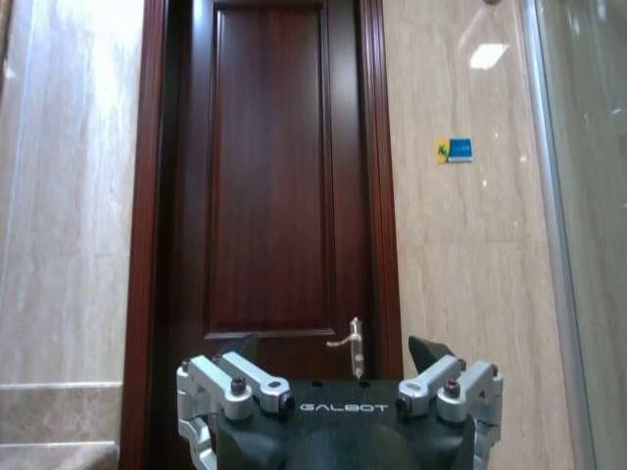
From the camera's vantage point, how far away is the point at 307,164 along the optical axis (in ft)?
3.599

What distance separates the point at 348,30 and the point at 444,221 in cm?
62.4

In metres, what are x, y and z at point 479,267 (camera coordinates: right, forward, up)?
(0.490, 0.958, -0.067)

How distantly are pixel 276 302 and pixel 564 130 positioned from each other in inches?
39.14

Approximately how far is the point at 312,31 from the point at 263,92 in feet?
0.826

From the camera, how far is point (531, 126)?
1.029 meters

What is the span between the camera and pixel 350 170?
3.564ft

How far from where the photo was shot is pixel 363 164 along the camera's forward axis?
1.070 metres

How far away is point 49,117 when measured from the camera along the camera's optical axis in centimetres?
100.2

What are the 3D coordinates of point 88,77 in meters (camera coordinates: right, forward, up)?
(-0.737, 1.024, 0.388)

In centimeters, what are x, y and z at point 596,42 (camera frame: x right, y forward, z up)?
(81.0, 92.0, 42.5)

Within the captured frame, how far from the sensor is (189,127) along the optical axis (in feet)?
3.633

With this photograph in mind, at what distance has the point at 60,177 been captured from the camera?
0.978 m

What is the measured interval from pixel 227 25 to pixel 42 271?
84.8cm

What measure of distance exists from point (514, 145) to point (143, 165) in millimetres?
1165

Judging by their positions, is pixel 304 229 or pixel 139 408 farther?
pixel 304 229

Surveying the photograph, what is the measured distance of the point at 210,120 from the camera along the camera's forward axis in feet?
3.652

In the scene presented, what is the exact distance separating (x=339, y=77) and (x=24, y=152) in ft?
3.363

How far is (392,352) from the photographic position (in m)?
0.893

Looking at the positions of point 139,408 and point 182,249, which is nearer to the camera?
point 139,408
